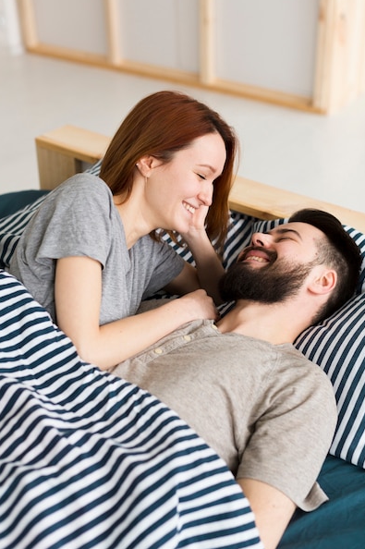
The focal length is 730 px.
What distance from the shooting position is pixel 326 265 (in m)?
1.66

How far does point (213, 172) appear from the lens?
1679mm

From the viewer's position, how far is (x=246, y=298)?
5.35 ft

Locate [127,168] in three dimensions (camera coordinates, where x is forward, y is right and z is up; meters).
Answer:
(1.66, -0.12, 0.24)

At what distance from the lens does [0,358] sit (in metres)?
1.46

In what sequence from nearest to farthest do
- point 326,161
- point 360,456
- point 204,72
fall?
point 360,456
point 326,161
point 204,72

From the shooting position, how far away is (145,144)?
5.38 feet

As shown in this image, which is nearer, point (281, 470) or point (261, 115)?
point (281, 470)

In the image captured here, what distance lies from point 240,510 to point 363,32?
11.1ft

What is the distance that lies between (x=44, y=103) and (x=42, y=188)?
1.96 m

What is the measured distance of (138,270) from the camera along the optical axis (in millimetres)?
1776

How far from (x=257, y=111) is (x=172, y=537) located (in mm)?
3264

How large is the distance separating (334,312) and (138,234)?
0.50 meters

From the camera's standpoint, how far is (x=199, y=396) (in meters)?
1.40

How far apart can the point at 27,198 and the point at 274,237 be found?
0.97 meters

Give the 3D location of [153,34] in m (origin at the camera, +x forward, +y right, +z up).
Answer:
(4.49, -0.18, 1.48)

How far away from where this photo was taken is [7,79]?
4.72 meters

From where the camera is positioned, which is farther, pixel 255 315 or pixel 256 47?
pixel 256 47

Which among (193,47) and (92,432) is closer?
(92,432)

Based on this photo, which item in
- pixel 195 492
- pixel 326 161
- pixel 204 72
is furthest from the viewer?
pixel 204 72

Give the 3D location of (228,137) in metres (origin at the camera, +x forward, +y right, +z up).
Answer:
(1.73, 0.11, 0.33)

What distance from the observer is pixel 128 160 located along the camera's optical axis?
166 centimetres

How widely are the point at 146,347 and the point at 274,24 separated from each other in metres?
2.88
